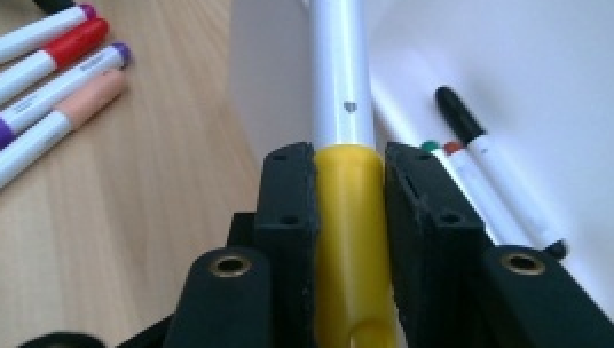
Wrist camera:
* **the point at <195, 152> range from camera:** 300 millimeters
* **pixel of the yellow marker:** <342, 92>
